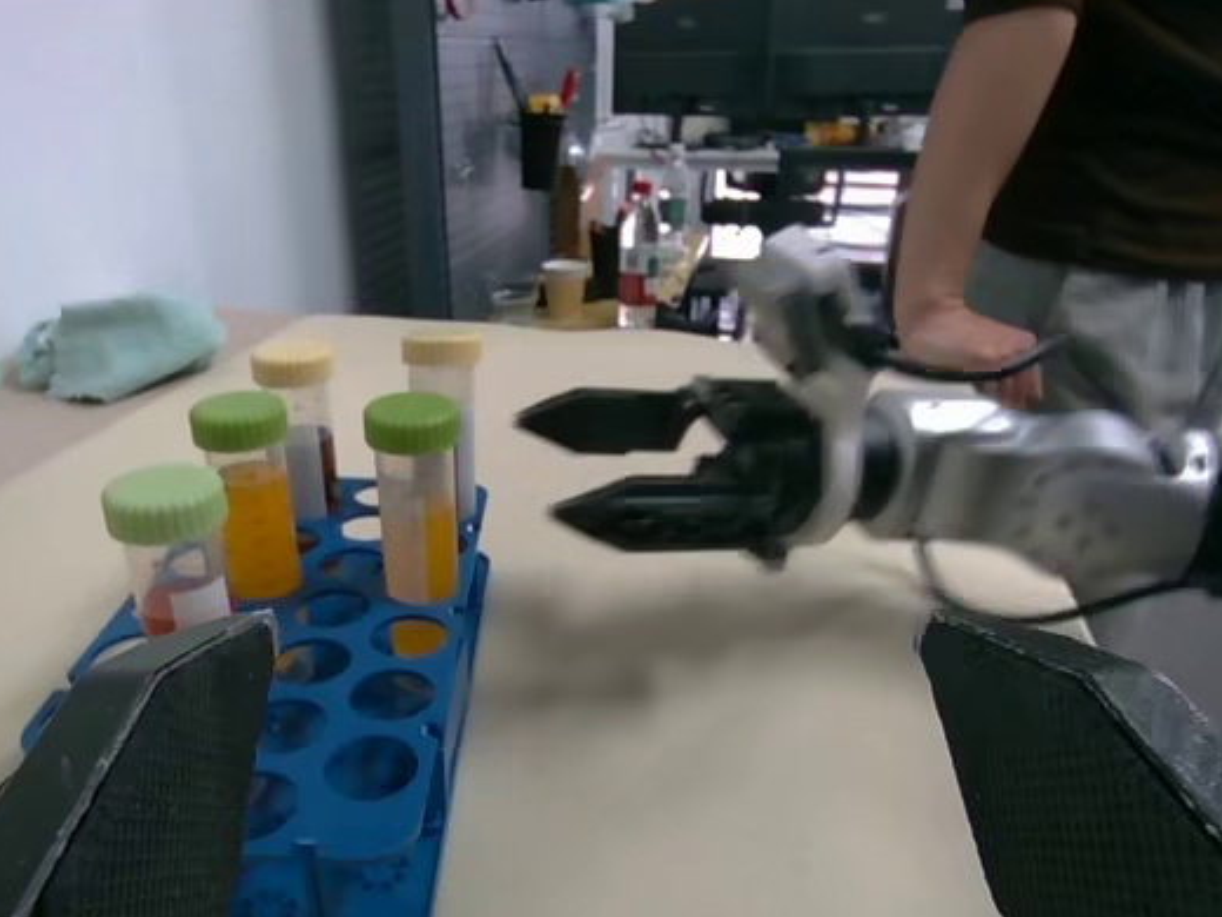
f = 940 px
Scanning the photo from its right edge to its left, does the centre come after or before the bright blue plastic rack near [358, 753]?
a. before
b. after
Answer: a
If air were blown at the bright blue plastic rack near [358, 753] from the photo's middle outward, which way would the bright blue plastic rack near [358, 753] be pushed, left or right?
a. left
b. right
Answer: a
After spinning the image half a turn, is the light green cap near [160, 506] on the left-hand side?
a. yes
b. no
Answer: b
